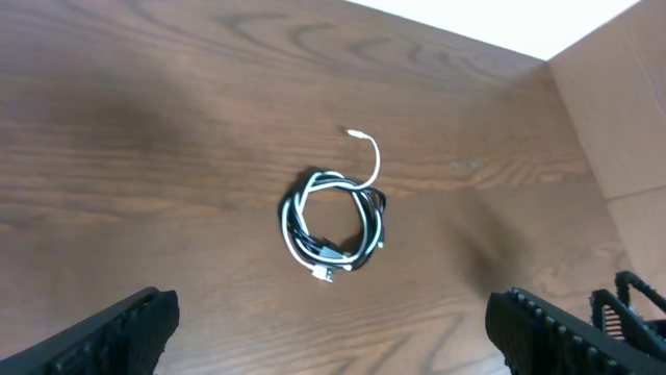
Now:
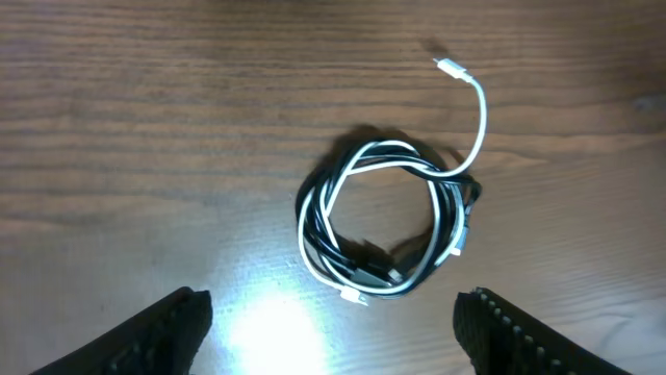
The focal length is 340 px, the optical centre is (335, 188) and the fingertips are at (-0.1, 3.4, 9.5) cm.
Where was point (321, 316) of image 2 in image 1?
[299, 293]
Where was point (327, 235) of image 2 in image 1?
[302, 227]
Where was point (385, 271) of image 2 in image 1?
[340, 251]
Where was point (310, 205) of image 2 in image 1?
[288, 208]
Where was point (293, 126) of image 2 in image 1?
[272, 164]
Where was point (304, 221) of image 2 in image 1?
[286, 219]
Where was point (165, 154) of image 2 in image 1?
[196, 176]
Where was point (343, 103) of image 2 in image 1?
[298, 154]
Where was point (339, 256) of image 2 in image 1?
[310, 240]
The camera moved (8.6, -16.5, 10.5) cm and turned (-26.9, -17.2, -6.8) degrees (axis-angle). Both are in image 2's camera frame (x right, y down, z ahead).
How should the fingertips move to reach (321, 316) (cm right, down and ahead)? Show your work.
In image 1: (299, 293)
Lens distortion: small
Corrected for the turn = (299, 293) rotated by (26.9, 17.2, 6.8) degrees = (401, 130)
Parallax in y = 130 − 316 = -186 px
Pixels from centre = 130 − 188 = -58 px
Depth = (focal length × move down − pixels from centre × move ahead) / parallax = (340 × (-16.5) − (-58) × 10.5) / (-186) = (-5610 − (-609)) / (-186) = -5001 / (-186) = 26.9 cm
Right of the camera = (x − centre x) × depth / focal length = (321 − 335) × 26.9 / 340 = -1.1 cm
Down from the camera = (y − centre y) × depth / focal length = (316 − 188) × 26.9 / 340 = 10.1 cm
Offset = (right, down, depth) − fingertips = (-1.1, 10.1, 26.9) − (-0.1, 3.4, 9.5) = (-1.0, 6.7, 17.4) cm
Between the fingers? no
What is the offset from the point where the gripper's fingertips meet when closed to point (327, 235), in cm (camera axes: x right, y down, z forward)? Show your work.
In image 1: (302, 227)
Lens distortion: small
Corrected for the turn = (302, 227) rotated by (26.9, 17.2, 6.8) degrees = (414, 62)
Parallax in y = 62 − 235 = -173 px
Pixels from centre = 62 − 188 = -126 px
Depth = (focal length × move down − pixels from centre × move ahead) / parallax = (340 × (-16.5) − (-126) × 10.5) / (-173) = (-5610 − (-1323)) / (-173) = -4287 / (-173) = 24.8 cm
Right of the camera = (x − centre x) × depth / focal length = (327 − 335) × 24.8 / 340 = -0.6 cm
Down from the camera = (y − centre y) × depth / focal length = (235 − 188) × 24.8 / 340 = 3.4 cm
Offset = (right, down, depth) − fingertips = (-0.6, 3.4, 24.8) − (-0.1, 3.4, 9.5) = (-0.5, 0.0, 15.3) cm
Between the fingers? no
